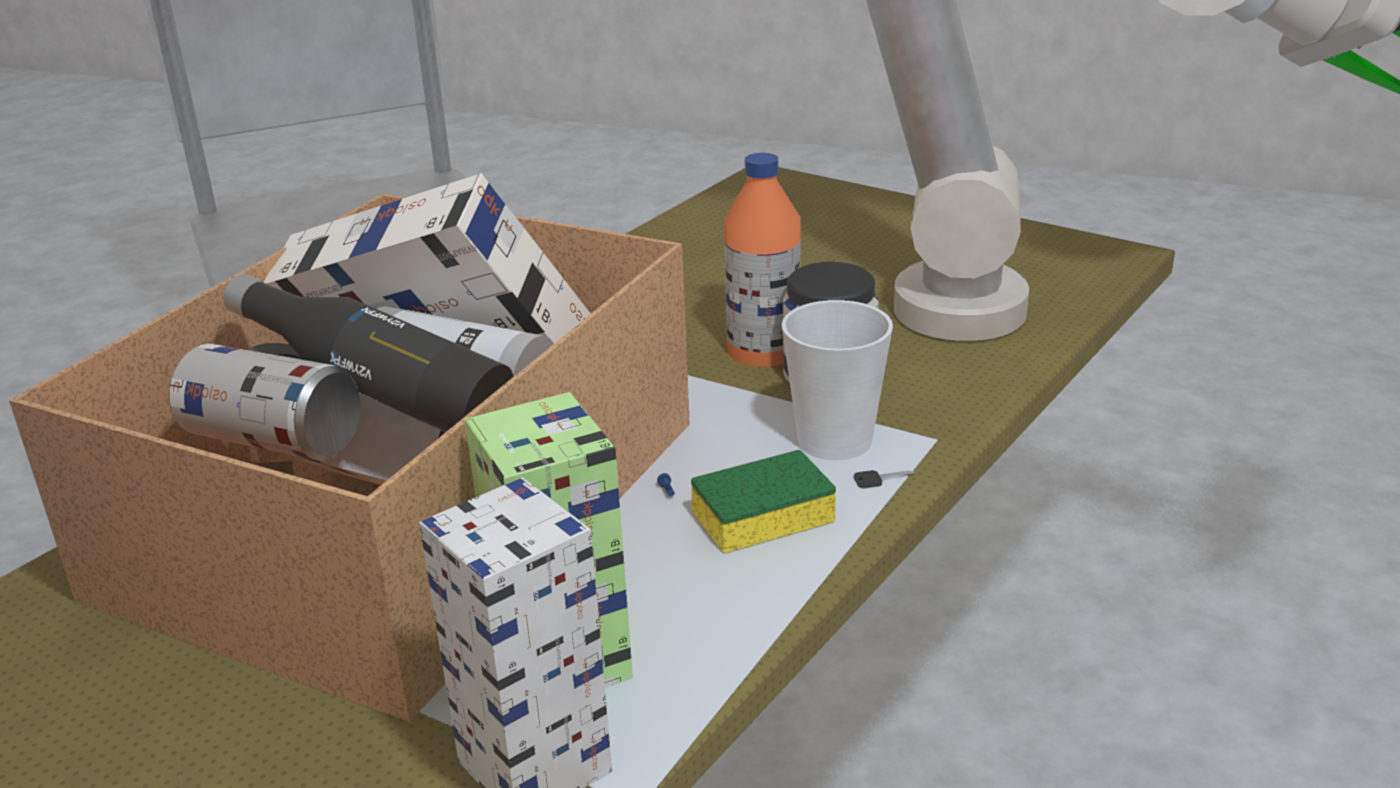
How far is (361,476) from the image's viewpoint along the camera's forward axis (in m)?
1.07

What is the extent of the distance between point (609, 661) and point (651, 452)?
0.879 ft

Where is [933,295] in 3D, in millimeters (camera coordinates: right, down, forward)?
(224, -95, 1304)

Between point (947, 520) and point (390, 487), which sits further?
point (947, 520)

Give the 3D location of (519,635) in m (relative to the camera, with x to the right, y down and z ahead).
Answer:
(-0.097, 0.130, 0.732)

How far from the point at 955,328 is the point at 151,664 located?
0.75m

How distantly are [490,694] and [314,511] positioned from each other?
0.16m

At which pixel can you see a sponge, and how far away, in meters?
[763,500], 1.016 meters

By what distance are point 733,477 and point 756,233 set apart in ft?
0.85

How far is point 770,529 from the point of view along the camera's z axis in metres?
1.02

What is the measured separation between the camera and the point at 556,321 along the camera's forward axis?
3.534ft

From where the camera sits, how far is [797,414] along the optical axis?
1119 millimetres

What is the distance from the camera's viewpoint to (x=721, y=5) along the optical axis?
3.58 meters

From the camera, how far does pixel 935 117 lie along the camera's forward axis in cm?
121.5

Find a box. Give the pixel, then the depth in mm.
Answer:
[519,639], 733 mm

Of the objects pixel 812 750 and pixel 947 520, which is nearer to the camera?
pixel 812 750

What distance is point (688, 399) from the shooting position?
1165 millimetres

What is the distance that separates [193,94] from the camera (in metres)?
2.06

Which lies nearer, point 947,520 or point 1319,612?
point 1319,612
